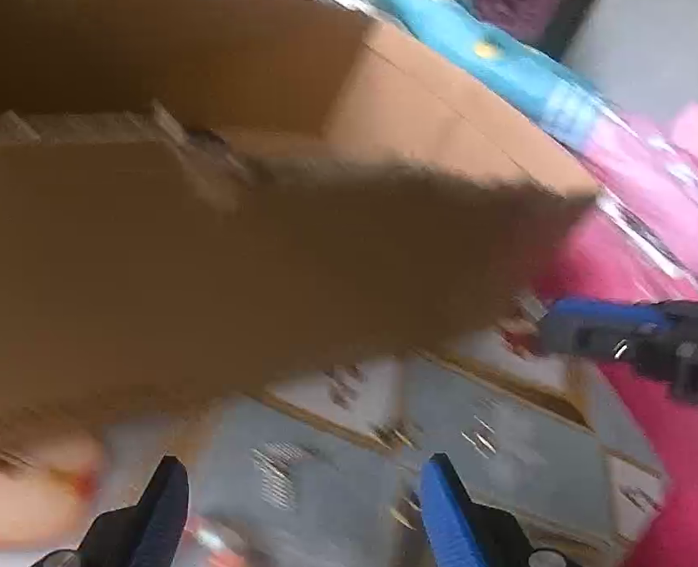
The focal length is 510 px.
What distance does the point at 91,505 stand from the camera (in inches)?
5.33

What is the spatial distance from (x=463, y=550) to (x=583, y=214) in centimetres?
20.6

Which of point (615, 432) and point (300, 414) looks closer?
point (300, 414)

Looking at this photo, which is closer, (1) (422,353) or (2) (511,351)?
(1) (422,353)

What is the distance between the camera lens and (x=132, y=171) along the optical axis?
0.091 metres

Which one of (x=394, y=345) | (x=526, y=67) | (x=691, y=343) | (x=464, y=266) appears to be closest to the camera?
(x=691, y=343)

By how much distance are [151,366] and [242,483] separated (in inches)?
2.19

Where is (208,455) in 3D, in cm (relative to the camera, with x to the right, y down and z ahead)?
(-4.9, 6.0, 16.9)

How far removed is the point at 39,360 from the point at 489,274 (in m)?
0.186

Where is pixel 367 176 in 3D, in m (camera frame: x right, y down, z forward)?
(0.005, -0.027, 0.129)

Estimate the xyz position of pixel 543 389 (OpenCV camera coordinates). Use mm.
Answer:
(121, 62, 295)

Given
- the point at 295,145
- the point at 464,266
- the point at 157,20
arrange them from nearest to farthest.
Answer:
the point at 464,266
the point at 157,20
the point at 295,145

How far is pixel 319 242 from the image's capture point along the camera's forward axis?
0.464 feet

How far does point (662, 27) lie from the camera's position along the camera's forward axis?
2.117 meters

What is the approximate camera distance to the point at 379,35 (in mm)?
358

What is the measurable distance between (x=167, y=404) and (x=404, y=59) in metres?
0.290

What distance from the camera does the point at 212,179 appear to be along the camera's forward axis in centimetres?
10.3

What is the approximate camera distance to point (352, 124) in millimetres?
391

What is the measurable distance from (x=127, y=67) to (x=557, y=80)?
2.313ft

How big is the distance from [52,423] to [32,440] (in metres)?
0.011

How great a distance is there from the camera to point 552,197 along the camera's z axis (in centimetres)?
20.3

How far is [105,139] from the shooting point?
3.24 inches

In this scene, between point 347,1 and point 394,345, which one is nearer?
point 394,345
